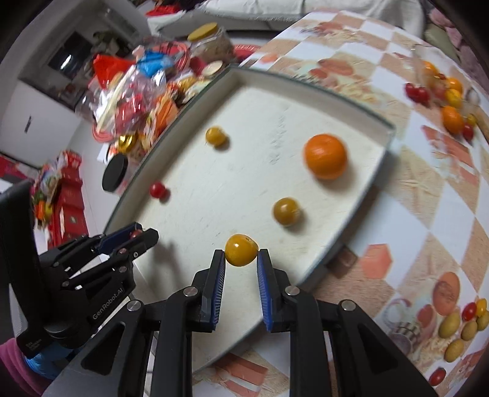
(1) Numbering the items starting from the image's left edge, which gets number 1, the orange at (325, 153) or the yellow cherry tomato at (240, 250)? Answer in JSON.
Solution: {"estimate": "the yellow cherry tomato"}
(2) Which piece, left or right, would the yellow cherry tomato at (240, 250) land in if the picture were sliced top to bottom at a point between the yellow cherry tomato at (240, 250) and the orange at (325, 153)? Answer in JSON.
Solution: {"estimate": "left"}
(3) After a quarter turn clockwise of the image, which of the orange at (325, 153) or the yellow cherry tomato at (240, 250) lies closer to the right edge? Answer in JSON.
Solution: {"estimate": "the orange"}
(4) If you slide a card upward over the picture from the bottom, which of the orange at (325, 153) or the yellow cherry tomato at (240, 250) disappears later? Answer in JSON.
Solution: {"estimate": "the orange"}
